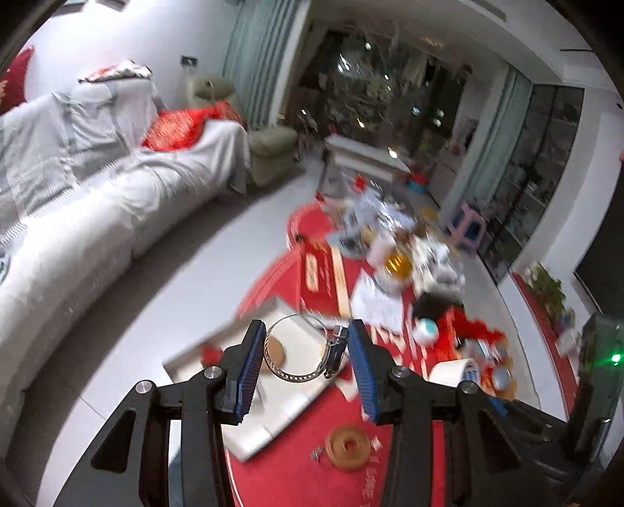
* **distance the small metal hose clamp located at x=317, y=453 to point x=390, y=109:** 4.237 meters
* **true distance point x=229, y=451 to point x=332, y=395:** 0.218 meters
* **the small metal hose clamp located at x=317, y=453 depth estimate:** 0.310 meters
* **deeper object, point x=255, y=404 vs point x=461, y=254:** Point x=461, y=254
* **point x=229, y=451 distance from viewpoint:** 0.267 meters
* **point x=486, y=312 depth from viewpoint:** 1.472 meters
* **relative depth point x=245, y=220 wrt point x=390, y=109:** -1.530 meters
